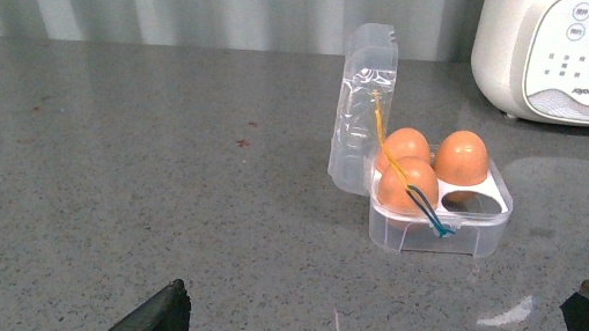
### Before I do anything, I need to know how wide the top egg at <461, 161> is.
About 3.8 centimetres

